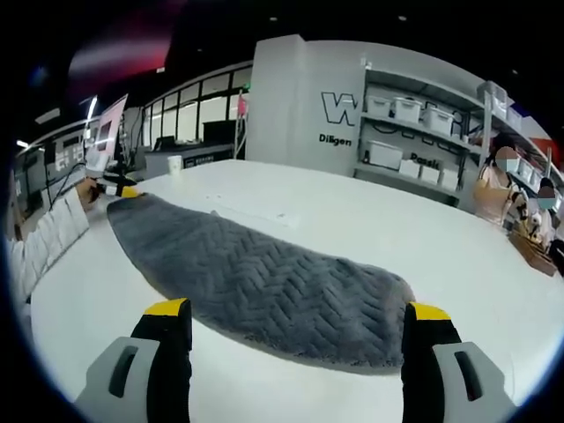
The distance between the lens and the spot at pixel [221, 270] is 0.2 metres.
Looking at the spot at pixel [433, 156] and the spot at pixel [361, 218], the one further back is the spot at pixel [433, 156].
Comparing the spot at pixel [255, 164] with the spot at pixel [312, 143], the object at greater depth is the spot at pixel [312, 143].
